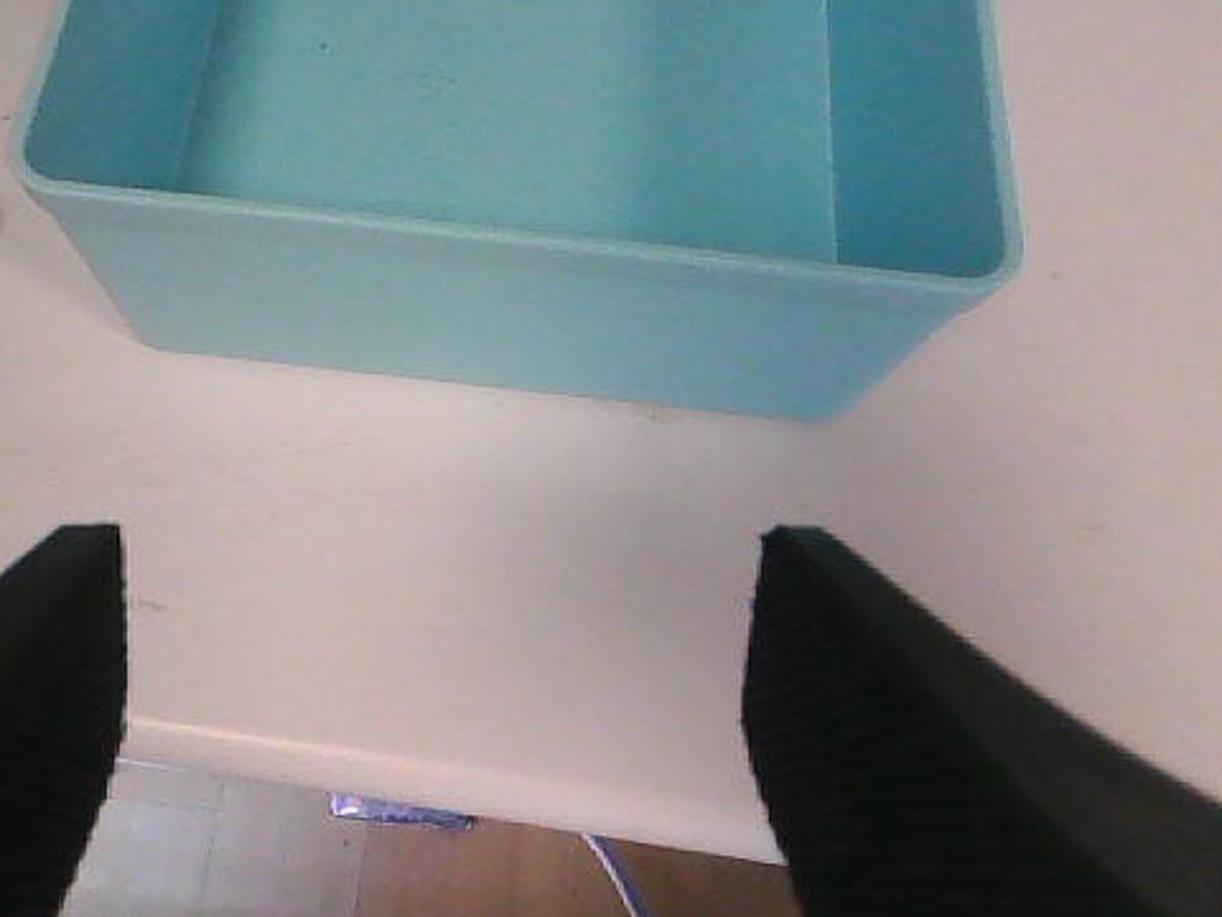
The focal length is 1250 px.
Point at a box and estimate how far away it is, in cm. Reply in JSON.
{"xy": [538, 62], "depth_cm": 44.6}
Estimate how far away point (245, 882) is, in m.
1.01
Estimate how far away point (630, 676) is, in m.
0.35
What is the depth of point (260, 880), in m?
1.01
